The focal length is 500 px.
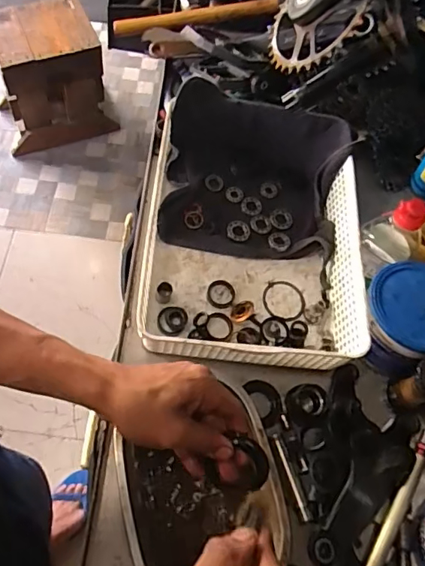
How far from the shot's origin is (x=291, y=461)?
21.72 inches

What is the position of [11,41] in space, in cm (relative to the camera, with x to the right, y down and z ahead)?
(-57.9, -69.6, 132.7)

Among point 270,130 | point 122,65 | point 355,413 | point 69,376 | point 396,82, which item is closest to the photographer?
point 69,376

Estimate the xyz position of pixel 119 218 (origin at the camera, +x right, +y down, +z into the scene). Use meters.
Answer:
(-0.314, -0.219, 1.634)

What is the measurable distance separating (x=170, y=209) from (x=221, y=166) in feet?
0.388

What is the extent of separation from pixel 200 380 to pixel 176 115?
36.3cm

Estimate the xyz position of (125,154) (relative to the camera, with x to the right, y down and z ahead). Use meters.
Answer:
(-0.312, -0.461, 1.717)

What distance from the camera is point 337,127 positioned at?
0.667 m

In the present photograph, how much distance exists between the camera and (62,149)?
1.674 meters

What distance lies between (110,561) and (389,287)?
39.7 cm

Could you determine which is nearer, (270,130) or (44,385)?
(44,385)

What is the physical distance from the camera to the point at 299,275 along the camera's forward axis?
65.7 centimetres

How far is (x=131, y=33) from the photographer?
0.785 meters

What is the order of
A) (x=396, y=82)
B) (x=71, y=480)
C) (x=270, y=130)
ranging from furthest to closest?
(x=71, y=480), (x=396, y=82), (x=270, y=130)

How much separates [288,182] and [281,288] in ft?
0.548

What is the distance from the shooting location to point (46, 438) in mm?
1343

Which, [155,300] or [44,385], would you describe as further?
[155,300]

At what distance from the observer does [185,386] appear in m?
0.423

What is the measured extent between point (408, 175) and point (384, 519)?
448 millimetres

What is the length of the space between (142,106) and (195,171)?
4.105 feet

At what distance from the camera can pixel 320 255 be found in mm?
662

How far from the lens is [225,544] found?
385 millimetres

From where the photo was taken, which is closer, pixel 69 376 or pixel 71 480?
pixel 69 376
